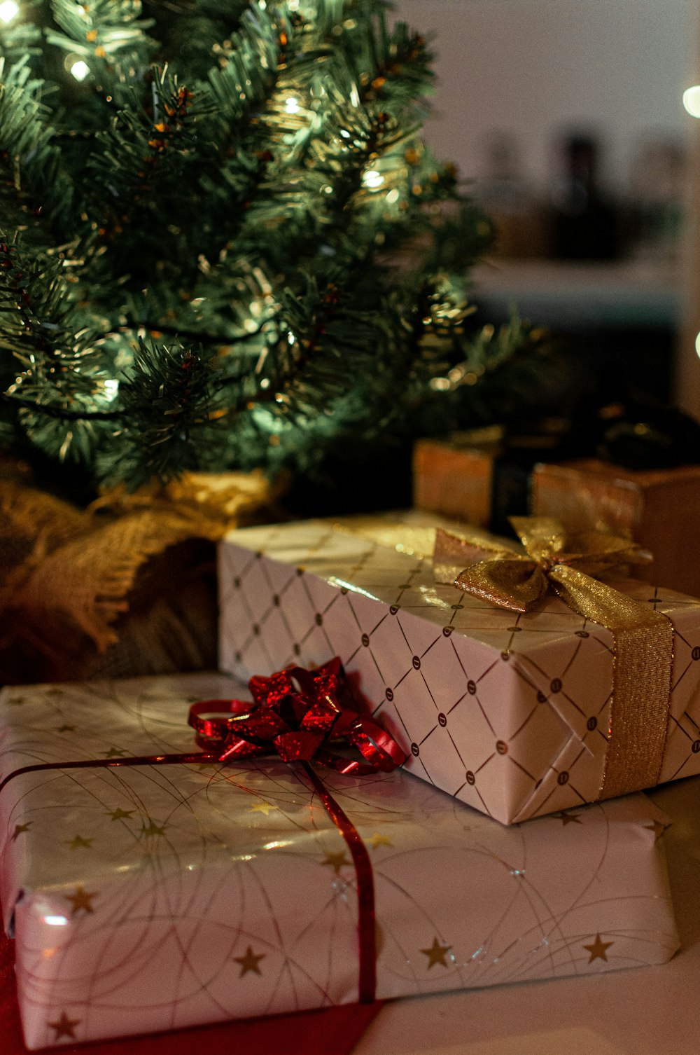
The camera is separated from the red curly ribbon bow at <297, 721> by 628 mm.
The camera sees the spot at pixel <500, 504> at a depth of 726 mm.
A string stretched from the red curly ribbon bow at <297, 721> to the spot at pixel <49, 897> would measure 140 mm.
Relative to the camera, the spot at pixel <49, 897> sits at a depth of 532 mm.
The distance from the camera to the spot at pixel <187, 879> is 545 mm.
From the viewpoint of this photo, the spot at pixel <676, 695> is 597 mm away.
